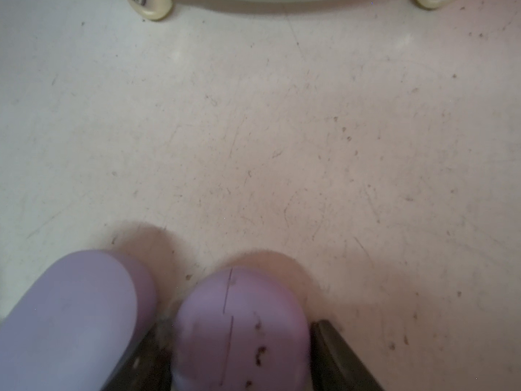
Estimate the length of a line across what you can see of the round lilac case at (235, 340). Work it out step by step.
Actual span ~ 4.6 cm
Opposite edges: (175, 340), (309, 340)
Apparent span = 309 - 175 = 134 px
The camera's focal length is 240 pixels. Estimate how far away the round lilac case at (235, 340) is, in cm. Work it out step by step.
Depth = focal length * actual span / apparent span = 240 * 4.6 / 134 = 8.2 cm
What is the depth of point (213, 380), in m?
0.078
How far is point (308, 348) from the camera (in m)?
0.086
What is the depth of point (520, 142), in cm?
11.4
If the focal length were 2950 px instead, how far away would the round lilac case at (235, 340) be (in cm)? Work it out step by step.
Depth = focal length * actual span / apparent span = 2950 * 4.6 / 134 = 101.3 cm
